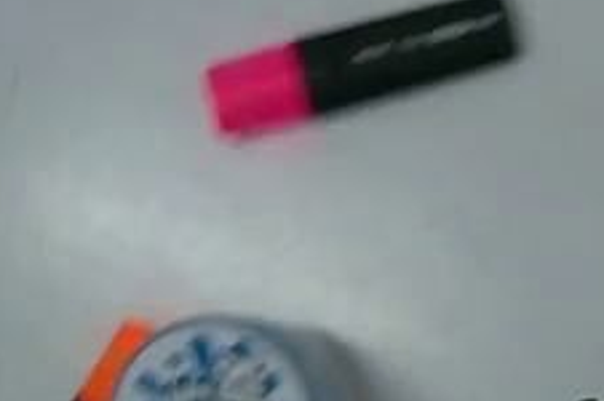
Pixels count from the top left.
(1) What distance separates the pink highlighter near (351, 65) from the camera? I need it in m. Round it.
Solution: around 0.35 m
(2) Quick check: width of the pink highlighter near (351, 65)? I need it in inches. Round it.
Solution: around 1 in
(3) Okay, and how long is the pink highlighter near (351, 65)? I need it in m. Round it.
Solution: around 0.10 m
